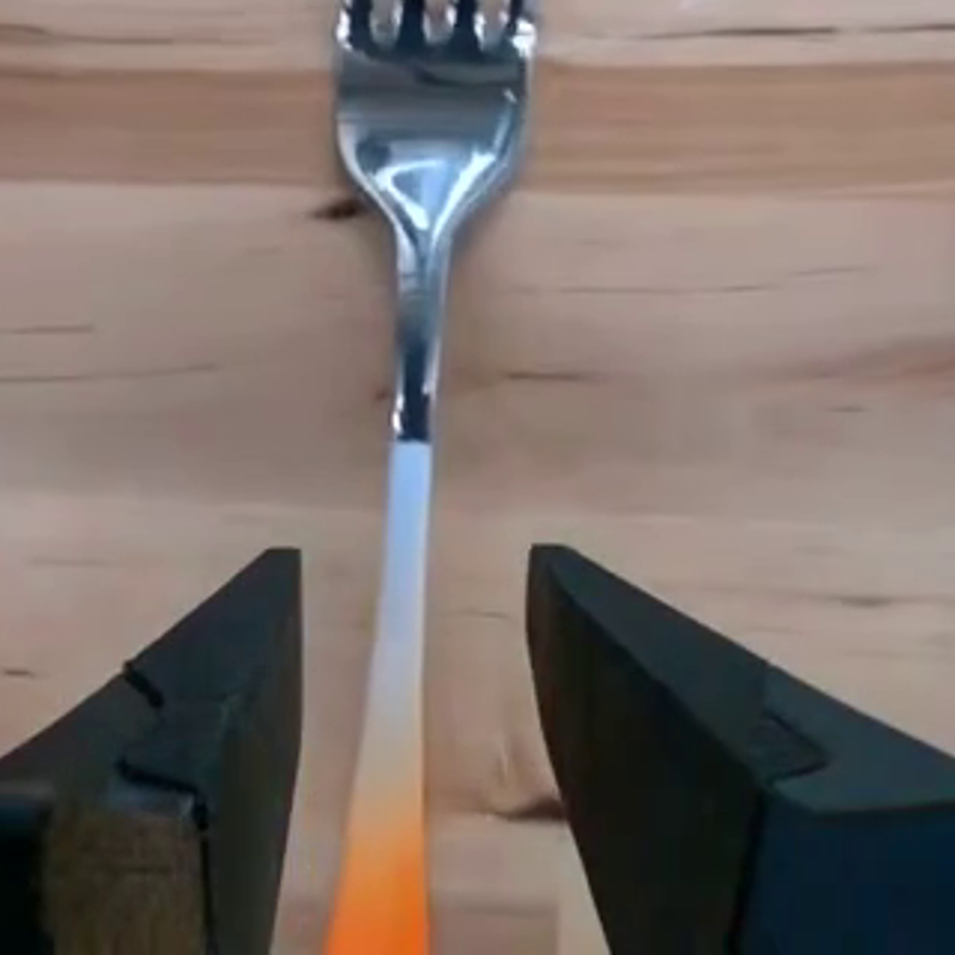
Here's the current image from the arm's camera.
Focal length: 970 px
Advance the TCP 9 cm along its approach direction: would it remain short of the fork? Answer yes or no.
No.
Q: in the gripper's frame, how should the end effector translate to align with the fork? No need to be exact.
0 cm to the right and 5 cm up, roughly.
